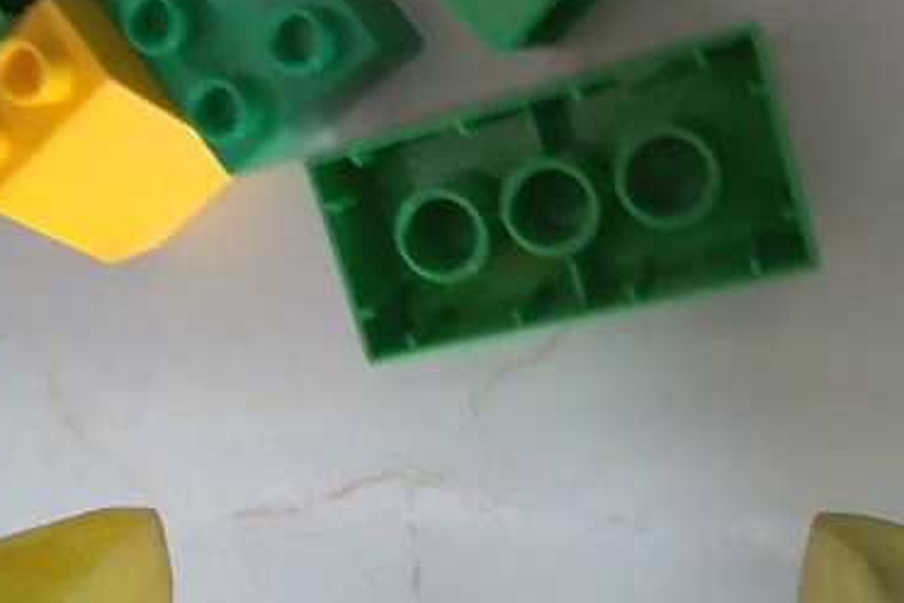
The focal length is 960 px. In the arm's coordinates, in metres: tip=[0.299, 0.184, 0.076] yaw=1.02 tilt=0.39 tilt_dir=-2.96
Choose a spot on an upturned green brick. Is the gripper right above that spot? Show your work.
Upturned green brick: pixel (565, 195)
Where the gripper would land: (589, 359)
Gap right in the picture ≈ -0.002 m
Gap up in the picture ≈ 0.028 m
Picture right, in the arm's axes = (cos(yaw), sin(yaw)) = (cos(1.02), sin(1.02)) = (0.523, 0.852)
Picture up, in the arm's axes = (-sin(yaw), cos(yaw)) = (-0.852, 0.523)
Move = gap right * picture right + gap up * picture up = -0.002 * (0.523, 0.852) + 0.028 * (-0.852, 0.523) = (-0.025, 0.013) m
New position = tip + move = (0.299, 0.184) + (-0.025, 0.013) = (0.274, 0.197) m
Length of the move = sqrt((-0.025)^2 + 0.013^2) = 0.028 m
Lined up (within 0.02 m)? 0.028 >= 0.02, so no
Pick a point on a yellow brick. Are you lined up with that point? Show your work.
Yellow brick: pixel (78, 134)
Where the gripper would land: (589, 359)
Gap right in the picture ≈ -0.071 m
Gap up in the picture ≈ 0.036 m
Picture right, in the arm's axes = (cos(yaw), sin(yaw)) = (cos(1.02), sin(1.02)) = (0.523, 0.852)
Picture up, in the arm's axes = (-sin(yaw), cos(yaw)) = (-0.852, 0.523)
Move = gap right * picture right + gap up * picture up = -0.071 * (0.523, 0.852) + 0.036 * (-0.852, 0.523) = (-0.068, -0.042) m
New position = tip + move = (0.299, 0.184) + (-0.068, -0.042) = (0.231, 0.142) m
Length of the move = sqrt((-0.068)^2 + (-0.042)^2) = 0.080 m
Lined up (within 0.02 m)? 0.080 >= 0.02, so no
